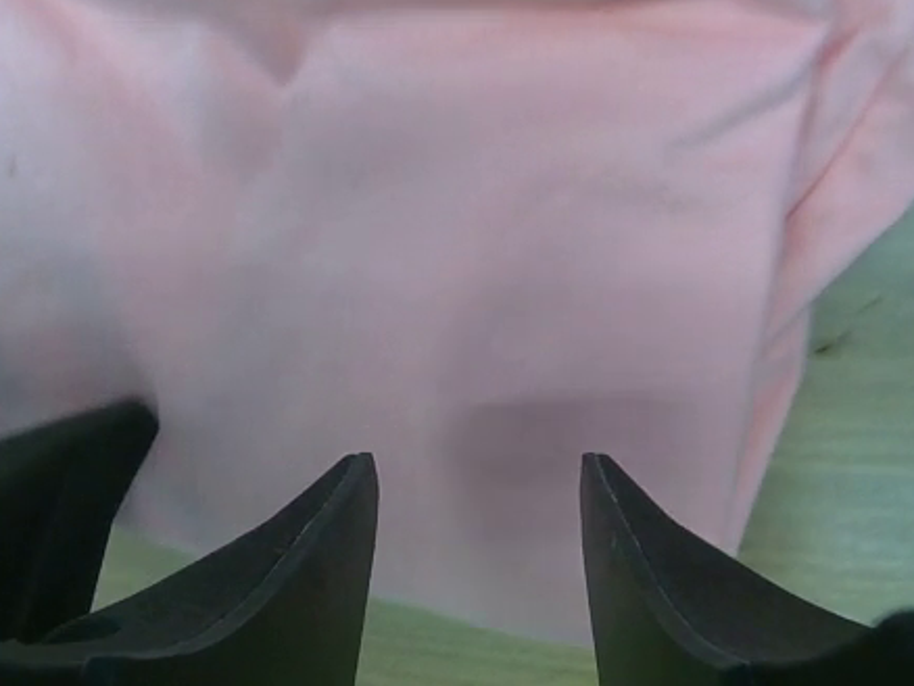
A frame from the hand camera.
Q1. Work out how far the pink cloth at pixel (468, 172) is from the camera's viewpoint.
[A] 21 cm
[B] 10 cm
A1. [A] 21 cm

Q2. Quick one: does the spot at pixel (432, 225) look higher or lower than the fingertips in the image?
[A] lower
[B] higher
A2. [B] higher

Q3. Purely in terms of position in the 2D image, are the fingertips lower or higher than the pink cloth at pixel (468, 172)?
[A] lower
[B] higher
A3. [A] lower

